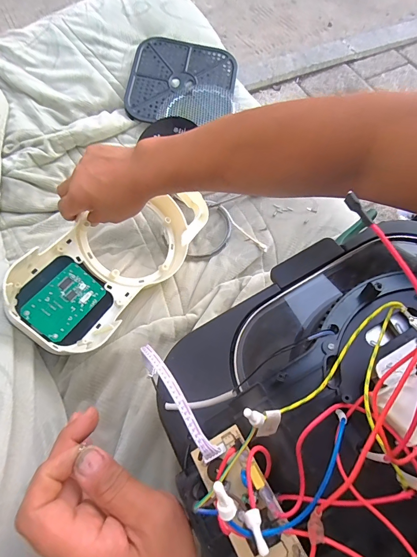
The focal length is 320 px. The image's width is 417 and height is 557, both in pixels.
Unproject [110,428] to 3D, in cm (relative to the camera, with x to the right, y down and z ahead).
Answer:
(-12.1, 18.5, 39.4)

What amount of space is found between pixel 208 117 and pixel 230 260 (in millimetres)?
306

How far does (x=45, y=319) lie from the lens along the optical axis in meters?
0.409

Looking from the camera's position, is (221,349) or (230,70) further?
(230,70)

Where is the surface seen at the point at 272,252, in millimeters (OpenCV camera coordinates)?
(110, -45, 547)

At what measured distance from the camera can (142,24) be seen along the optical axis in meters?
0.687

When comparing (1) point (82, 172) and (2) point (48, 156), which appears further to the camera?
(2) point (48, 156)

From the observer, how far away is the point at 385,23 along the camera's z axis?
55.31 inches

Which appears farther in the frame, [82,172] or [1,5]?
[1,5]

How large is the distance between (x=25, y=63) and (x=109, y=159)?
1.655 ft

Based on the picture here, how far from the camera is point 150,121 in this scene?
2.099 feet

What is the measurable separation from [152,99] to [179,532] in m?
0.700

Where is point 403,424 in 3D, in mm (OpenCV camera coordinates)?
(116, 86, 189)

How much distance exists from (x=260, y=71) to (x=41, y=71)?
0.847m

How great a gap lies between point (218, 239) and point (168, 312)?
0.585ft

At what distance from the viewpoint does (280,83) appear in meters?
1.218

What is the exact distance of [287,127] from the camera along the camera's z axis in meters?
0.259

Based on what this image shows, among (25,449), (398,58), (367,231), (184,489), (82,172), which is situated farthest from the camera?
(398,58)

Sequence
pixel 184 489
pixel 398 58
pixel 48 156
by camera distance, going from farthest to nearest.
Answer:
pixel 398 58, pixel 48 156, pixel 184 489

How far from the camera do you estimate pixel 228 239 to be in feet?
1.854

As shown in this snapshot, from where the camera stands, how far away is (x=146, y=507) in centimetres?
21.5

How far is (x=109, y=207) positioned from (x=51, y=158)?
0.300 m

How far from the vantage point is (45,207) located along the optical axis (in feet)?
1.888
